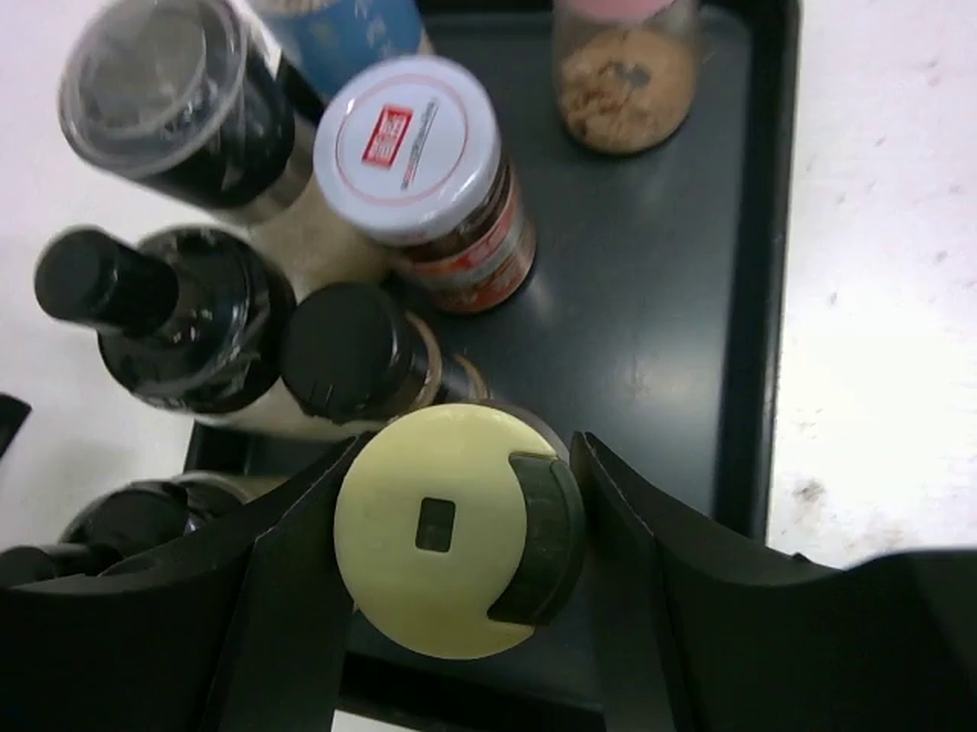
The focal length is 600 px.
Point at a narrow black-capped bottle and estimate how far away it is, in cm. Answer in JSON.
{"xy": [99, 282], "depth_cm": 14.2}
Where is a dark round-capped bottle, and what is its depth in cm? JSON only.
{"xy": [348, 354], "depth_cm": 16.6}
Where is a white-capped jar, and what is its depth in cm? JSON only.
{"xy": [409, 150], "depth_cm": 18.7}
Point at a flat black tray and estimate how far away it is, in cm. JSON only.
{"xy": [672, 305], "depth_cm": 25.6}
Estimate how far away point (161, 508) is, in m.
0.165
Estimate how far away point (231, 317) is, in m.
0.170
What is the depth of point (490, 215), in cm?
20.2
